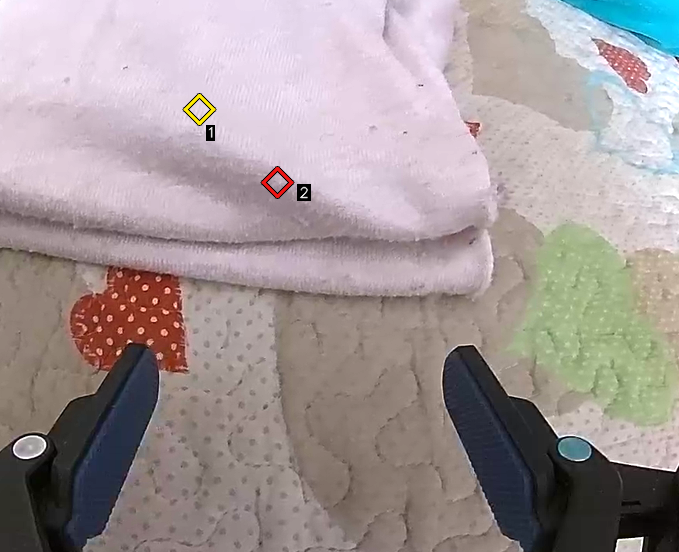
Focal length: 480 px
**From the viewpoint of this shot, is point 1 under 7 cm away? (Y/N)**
N

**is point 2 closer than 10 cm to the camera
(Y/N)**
N

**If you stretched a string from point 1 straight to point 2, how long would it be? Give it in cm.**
3.5

